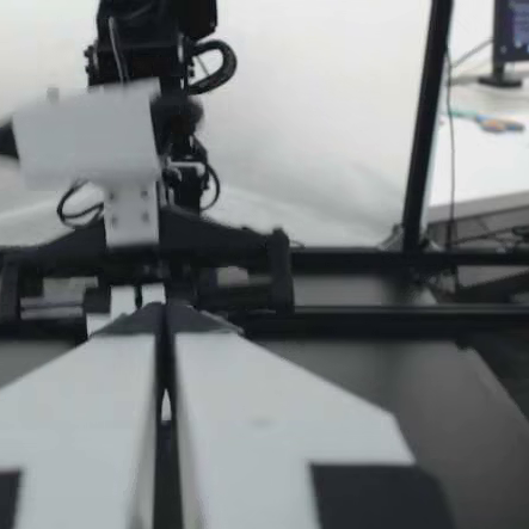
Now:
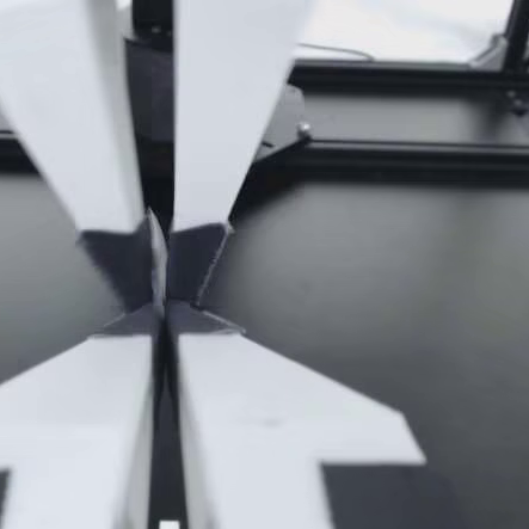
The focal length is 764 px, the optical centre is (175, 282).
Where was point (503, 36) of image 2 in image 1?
[401, 225]
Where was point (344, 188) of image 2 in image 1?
[280, 341]
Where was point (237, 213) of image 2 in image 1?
hidden
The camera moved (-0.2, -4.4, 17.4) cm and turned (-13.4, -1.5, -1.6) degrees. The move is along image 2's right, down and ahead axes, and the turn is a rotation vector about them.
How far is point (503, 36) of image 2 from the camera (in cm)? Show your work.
In image 1: (401, 225)
Lens distortion: small
With the camera's turn undone = (401, 225) rotated by (13.4, 1.5, 1.6) degrees = (438, 45)
Shift in x = 438 - 503 = -65 px
Pixels from centre = 438 - 175 = 263 px
Depth = (focal length * move right - pixels from centre * move ahead) / shift = (764 * (-0.2) - 263 * 17.4) / (-65) = (-152.8 - 4576.2) / (-65) = -4729 / (-65) = 72.8 cm
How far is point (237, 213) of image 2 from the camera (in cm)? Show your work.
In image 1: hidden, so can't triangulate
Depth by eye ≈ 54.9 cm
